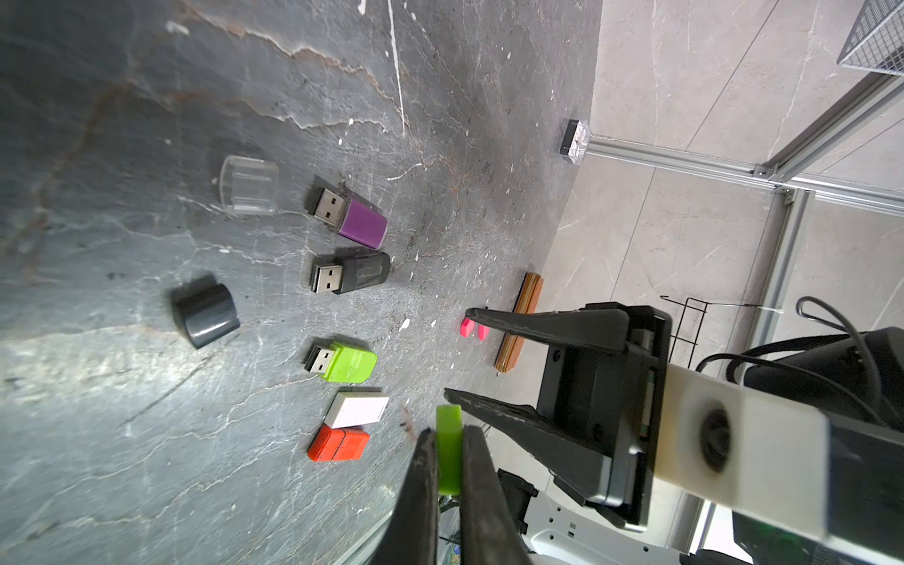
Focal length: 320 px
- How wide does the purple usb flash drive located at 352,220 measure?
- 16 mm
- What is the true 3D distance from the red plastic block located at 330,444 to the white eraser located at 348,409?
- 20 mm
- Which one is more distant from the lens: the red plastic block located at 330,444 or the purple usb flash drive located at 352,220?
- The red plastic block
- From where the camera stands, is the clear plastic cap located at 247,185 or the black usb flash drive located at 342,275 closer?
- The clear plastic cap
